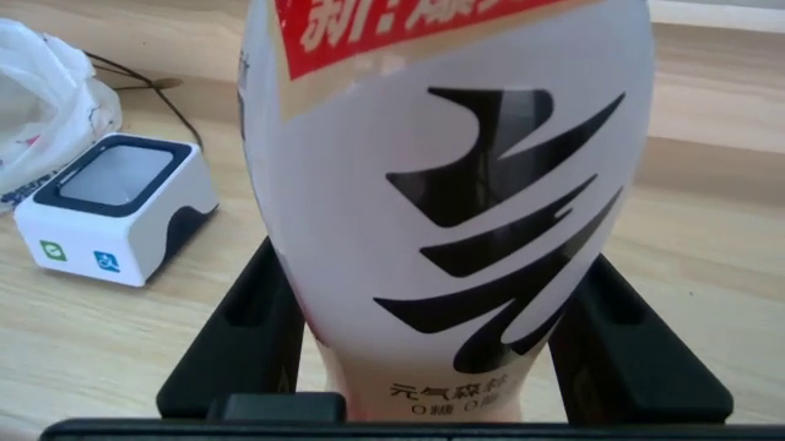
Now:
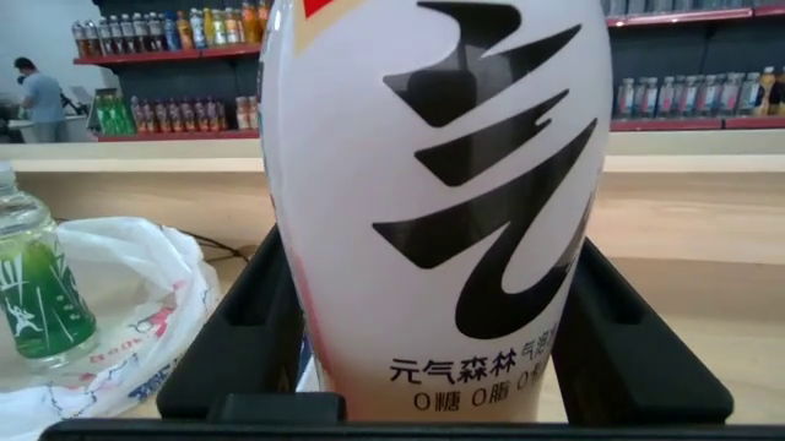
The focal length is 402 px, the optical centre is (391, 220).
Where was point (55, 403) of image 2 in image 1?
out of view
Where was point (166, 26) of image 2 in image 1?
out of view
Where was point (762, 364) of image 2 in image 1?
[633, 215]
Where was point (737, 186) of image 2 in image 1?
[676, 43]
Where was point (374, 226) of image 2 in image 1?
moved
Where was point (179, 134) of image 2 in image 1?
out of view
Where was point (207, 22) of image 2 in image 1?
out of view
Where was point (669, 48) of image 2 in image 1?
out of view
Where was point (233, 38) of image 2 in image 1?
out of view
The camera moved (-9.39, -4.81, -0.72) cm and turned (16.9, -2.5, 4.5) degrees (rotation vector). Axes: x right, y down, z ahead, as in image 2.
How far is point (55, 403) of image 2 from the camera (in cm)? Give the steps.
In image 1: out of view, so can't triangulate
Depth by eye ≈ 35.7 cm
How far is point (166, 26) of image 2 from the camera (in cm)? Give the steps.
In image 1: out of view, so can't triangulate
Depth by eye ≈ 193.8 cm
